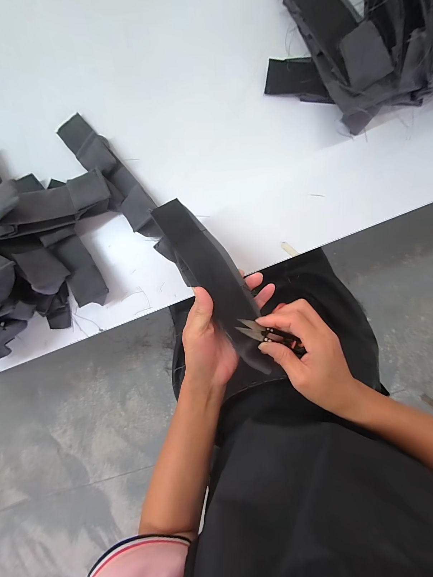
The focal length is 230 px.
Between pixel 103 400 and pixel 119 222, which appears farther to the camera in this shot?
pixel 103 400

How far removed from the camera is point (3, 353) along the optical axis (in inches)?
14.29

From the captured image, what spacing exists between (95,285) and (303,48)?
42.3 centimetres

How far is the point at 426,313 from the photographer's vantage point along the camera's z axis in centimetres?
101.7

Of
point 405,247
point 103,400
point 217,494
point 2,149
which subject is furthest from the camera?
point 103,400

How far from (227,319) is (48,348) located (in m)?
0.35

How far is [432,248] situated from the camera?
1.01 metres

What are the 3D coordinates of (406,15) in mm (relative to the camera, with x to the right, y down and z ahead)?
(207, -298, 255)

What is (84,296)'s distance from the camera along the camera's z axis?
0.33 meters

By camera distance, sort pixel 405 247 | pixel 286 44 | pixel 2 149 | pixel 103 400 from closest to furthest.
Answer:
pixel 286 44 → pixel 2 149 → pixel 405 247 → pixel 103 400

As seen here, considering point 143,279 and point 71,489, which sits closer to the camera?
point 143,279

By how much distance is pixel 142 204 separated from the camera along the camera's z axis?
1.055 feet

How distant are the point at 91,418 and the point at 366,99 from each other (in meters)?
1.72

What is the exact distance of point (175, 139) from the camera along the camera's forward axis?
33.2 centimetres

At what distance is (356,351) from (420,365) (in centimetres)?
105.4

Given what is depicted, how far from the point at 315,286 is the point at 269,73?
0.31m

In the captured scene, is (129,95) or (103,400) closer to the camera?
(129,95)

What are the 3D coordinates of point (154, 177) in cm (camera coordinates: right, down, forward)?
(-9.0, -16.0, 33.9)

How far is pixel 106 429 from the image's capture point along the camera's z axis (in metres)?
1.36

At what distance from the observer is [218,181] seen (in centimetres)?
34.3

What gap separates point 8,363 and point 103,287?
0.836 feet

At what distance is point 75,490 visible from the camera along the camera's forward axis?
1.51m

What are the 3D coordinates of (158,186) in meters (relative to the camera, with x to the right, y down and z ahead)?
(-0.084, -0.148, 0.341)
